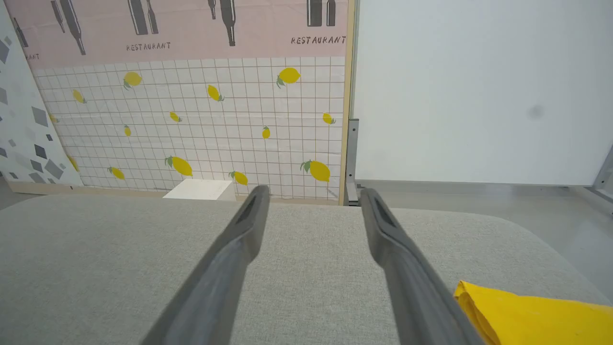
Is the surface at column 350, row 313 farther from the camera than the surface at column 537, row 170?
no

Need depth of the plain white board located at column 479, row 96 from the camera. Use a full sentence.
In camera coordinates, the plain white board located at column 479, row 96 has a depth of 92.3 cm.

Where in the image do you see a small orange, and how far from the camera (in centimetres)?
This image doesn't seem to have a small orange in it.

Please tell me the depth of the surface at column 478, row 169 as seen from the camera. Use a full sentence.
Along the camera's viewing axis, the surface at column 478, row 169 is 105.3 cm out.

